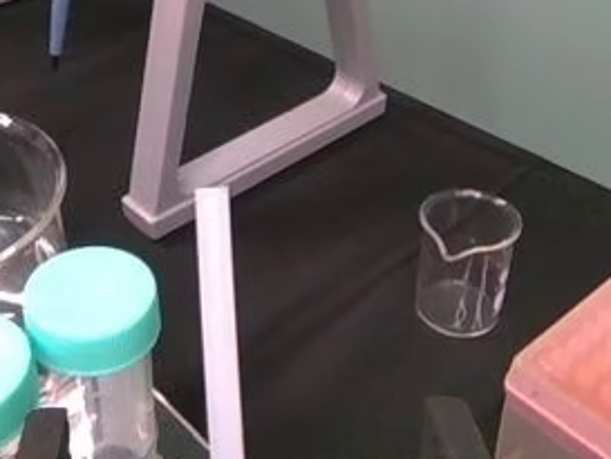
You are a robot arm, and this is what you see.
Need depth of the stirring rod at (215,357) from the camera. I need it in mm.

Approx. 176 mm.

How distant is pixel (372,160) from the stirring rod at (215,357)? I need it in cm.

Approx. 30.6 cm.

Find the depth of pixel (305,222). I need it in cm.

Approx. 43.4 cm.

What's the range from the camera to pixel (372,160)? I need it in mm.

Approx. 471 mm.

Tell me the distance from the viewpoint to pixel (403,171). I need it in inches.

Approx. 18.3 in.

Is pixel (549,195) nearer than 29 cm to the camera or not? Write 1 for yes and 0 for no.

0

